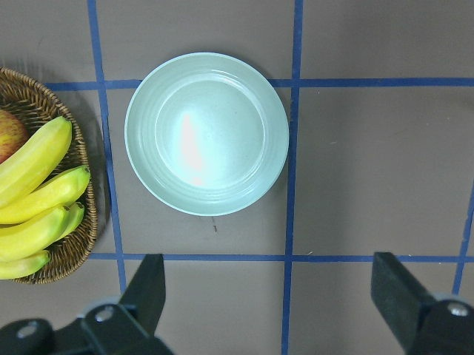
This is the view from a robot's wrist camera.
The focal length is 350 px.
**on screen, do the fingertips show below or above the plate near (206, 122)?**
Below.

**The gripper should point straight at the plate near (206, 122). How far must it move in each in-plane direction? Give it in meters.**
0.064 metres to the left / 0.048 metres up.

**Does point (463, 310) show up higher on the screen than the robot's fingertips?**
No.

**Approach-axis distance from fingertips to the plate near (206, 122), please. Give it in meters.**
0.286 metres.

